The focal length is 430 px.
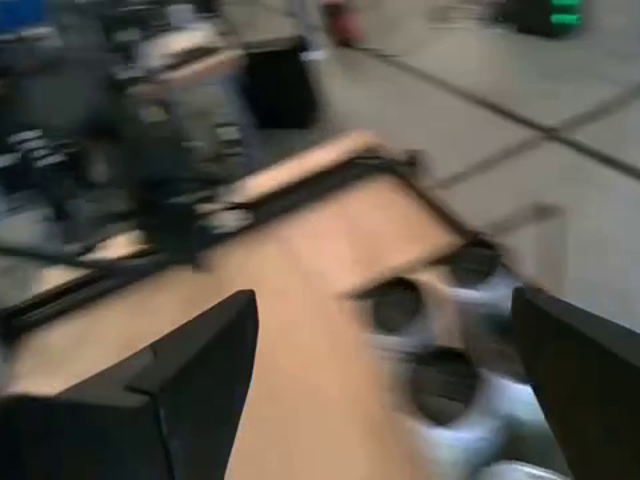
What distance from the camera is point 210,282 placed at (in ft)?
2.451

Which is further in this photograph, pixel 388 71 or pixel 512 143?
pixel 388 71

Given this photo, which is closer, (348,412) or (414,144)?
(348,412)

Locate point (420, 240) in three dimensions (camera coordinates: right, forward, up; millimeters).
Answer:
(155, 664, -1)

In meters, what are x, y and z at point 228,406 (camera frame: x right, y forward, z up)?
(-0.018, 0.089, -0.033)

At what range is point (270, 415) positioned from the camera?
516mm

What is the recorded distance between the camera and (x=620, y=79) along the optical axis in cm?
243.7

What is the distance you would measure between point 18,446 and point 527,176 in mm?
2270

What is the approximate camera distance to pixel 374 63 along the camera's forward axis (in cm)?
389.8

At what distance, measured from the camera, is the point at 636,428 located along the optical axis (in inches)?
2.55

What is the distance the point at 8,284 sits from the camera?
0.831m

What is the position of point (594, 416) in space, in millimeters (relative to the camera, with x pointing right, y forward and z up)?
(49, 75, -32)

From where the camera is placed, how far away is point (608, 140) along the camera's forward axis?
2.049 metres

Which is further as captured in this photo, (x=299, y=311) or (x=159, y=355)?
(x=299, y=311)

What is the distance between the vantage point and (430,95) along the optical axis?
9.936ft

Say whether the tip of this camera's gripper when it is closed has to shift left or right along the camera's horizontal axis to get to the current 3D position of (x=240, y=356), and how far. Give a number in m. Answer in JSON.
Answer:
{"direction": "left", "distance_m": 0.033}

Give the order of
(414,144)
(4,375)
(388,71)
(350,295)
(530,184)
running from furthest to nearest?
(388,71) → (414,144) → (530,184) → (4,375) → (350,295)

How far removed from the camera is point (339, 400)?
0.502 m

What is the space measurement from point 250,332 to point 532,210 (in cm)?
199.0

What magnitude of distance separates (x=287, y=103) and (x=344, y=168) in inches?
94.21

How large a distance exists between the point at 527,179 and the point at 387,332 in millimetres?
1890

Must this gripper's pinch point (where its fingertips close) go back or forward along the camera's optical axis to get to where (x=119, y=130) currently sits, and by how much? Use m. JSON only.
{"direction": "forward", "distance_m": 0.340}

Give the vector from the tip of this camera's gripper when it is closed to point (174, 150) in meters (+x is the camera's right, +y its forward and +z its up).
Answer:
(-0.166, 0.350, 0.112)

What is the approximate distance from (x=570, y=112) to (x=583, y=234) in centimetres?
102.1

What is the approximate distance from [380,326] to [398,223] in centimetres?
31.6

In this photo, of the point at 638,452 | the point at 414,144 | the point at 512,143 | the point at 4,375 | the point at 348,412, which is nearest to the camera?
the point at 638,452

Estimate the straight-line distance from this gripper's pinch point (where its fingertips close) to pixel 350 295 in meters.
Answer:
0.519
